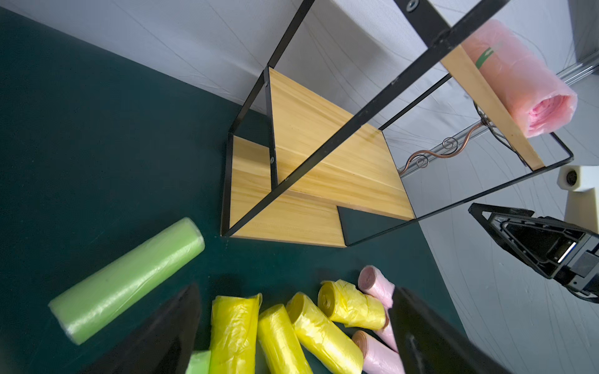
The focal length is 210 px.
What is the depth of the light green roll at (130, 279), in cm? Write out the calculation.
Real span ≈ 4.6 cm
Edge pixels: (117, 259), (142, 297)
Span in pixels = √((142 − 117)² + (297 − 259)²) = 45 px
Distance = focal length × real span / span in pixels = 210 × 4.6 / 45 = 21.5 cm
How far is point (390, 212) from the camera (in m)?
0.328
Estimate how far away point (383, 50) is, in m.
0.467
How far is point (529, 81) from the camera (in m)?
0.211
